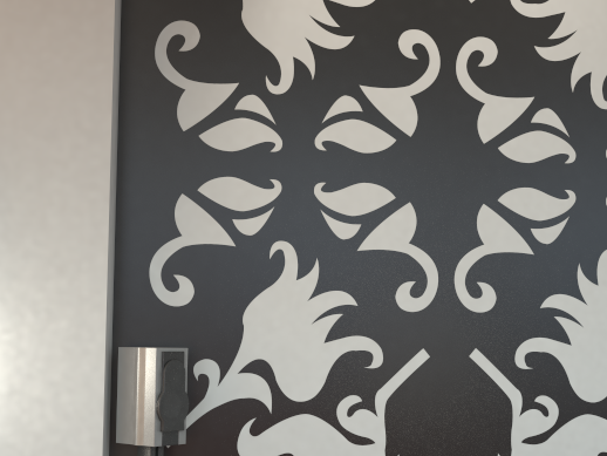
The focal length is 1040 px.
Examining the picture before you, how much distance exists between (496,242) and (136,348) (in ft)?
4.50

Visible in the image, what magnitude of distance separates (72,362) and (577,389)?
1.82 m

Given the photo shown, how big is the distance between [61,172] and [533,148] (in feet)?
5.63

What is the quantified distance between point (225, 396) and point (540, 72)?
5.55 ft

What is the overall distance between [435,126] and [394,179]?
258mm

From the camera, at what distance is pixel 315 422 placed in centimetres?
373

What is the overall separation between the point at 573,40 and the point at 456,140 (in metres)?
0.61

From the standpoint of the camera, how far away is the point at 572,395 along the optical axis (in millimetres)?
3805

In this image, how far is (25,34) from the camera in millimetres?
3597

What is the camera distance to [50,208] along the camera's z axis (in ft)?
11.6

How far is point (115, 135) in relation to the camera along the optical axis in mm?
3711

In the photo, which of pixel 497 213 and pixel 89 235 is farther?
pixel 497 213

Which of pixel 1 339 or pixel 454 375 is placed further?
pixel 454 375

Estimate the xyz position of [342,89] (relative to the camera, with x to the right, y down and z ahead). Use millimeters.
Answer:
(146, -509, 3864)

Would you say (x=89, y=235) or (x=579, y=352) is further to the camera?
(x=579, y=352)

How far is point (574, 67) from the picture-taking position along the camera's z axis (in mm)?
3942

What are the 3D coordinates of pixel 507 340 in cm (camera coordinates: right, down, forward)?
(76, 42, 381)

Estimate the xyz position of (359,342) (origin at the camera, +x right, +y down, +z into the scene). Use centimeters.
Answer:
(20, 42, 377)

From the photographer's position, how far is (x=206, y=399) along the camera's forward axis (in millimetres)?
3705

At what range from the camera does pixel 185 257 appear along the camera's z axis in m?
3.76

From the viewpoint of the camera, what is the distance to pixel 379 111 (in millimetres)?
3866
